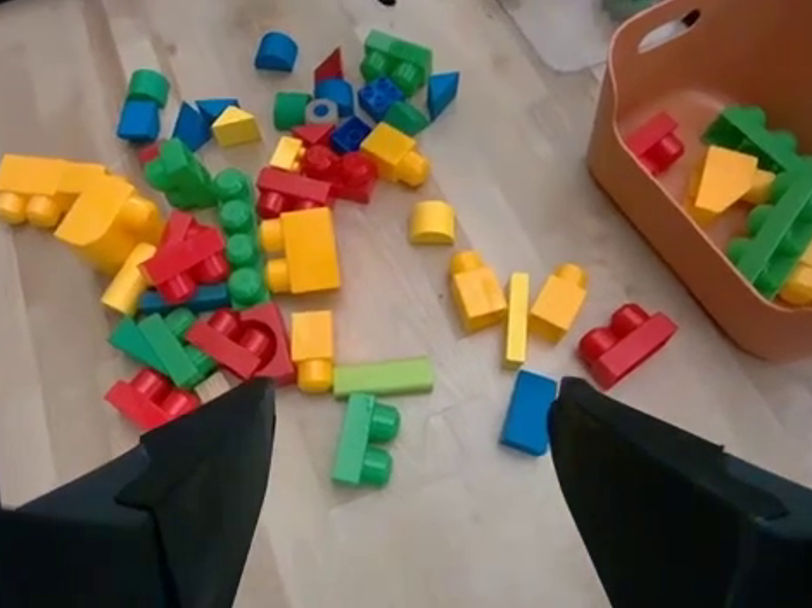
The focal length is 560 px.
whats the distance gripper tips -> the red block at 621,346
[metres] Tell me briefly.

The fingertips are 0.345 meters from the red block at 621,346.

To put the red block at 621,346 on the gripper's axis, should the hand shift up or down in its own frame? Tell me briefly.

The gripper should go down.

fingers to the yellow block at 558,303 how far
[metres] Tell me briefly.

approx 0.342 meters

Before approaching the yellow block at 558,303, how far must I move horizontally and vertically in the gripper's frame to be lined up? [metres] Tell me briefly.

You'd move 0.136 meters to the right and 0.095 meters down.

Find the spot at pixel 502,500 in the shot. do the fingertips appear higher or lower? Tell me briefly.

The fingertips are higher in the shot.

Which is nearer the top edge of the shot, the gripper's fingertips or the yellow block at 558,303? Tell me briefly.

The yellow block at 558,303 is closer to the top edge than the gripper's fingertips.

